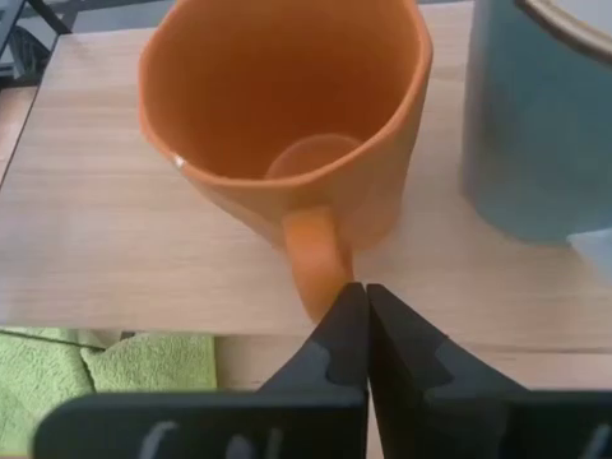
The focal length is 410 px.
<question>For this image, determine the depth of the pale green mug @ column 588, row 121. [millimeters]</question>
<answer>About 95 mm.</answer>
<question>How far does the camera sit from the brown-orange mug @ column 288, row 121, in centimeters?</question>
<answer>Approximately 19.9 cm.</answer>
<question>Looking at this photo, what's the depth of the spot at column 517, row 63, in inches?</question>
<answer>Somewhere near 3.9 in.</answer>
